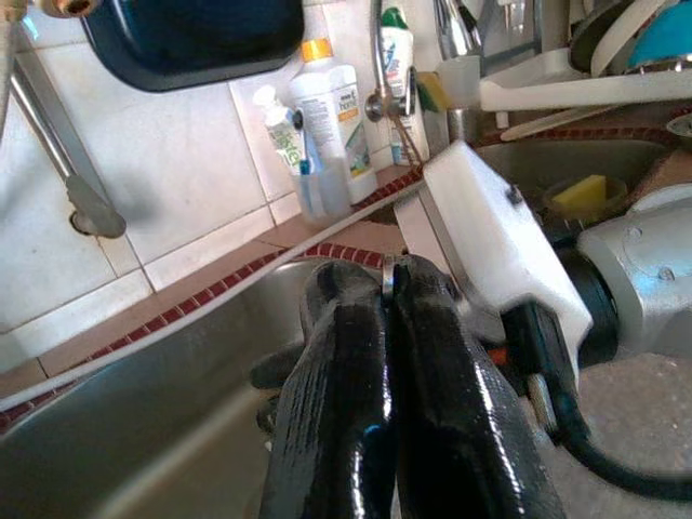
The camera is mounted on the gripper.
Prompt: The surface at (361,145) — depth? (Unit: cm)
Response: 63.8

Prompt: The surface at (298,380) or the surface at (340,216), which one's closer?
Response: surface at (298,380)

Prompt: How much distance separates the camera from the surface at (589,270)? (Unit: cm)
Response: 15.4

